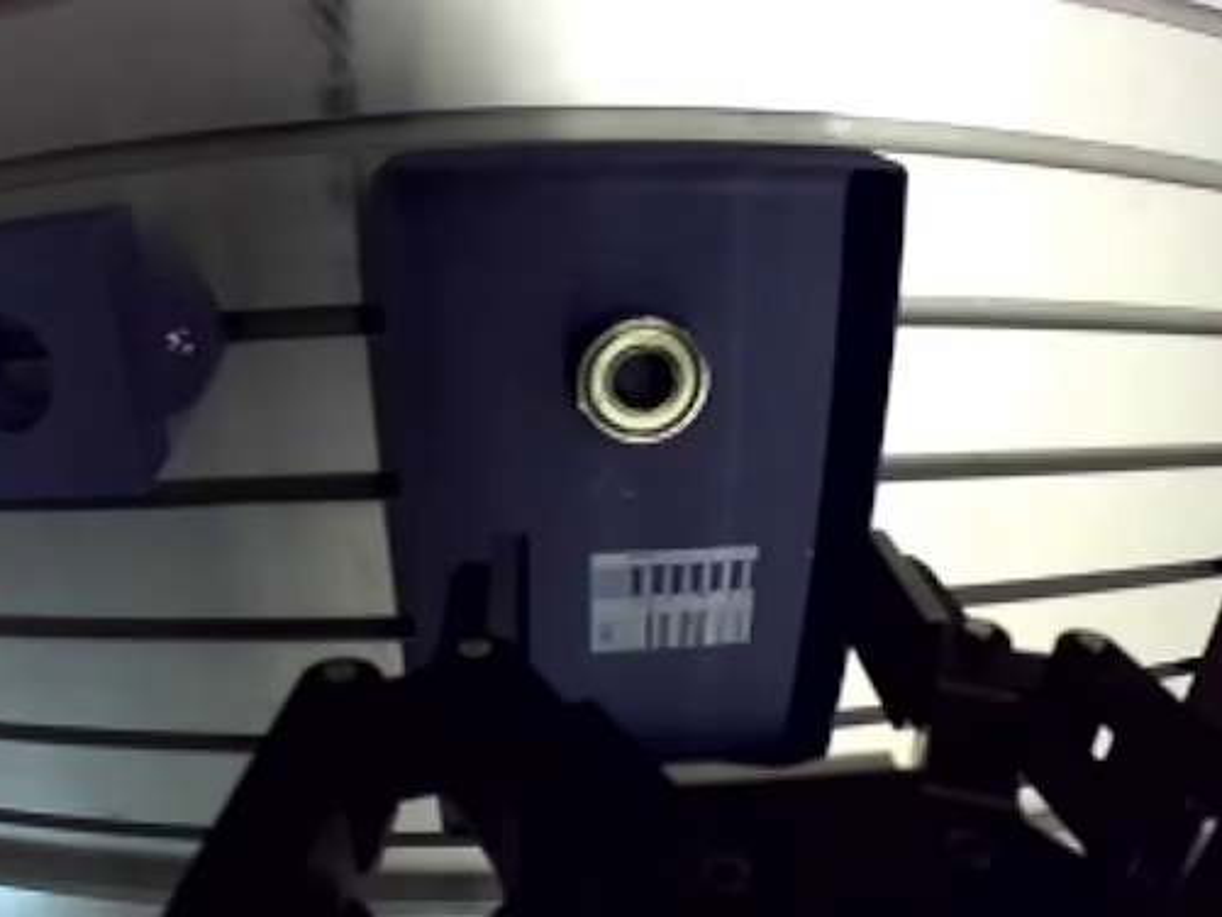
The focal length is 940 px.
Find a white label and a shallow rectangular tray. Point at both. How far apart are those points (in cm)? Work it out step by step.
White label: at (671, 598), depth ≈ 28.0 cm
Shallow rectangular tray: at (474, 367), depth ≈ 24.6 cm
Difference across the image ≈ 8.8 cm
Depth difference = 28.0 - 24.6 = 3.4 cm
Total distance = sqrt(difference across the image^2 + depth difference^2) = sqrt(8.8^2 + 3.4^2) = 9.4 cm
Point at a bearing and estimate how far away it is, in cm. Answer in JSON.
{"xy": [647, 381], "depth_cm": 24.7}
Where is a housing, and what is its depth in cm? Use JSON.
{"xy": [13, 367], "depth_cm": 23.9}
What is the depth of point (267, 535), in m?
0.274
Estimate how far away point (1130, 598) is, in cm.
29.9
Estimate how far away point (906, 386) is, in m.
0.259
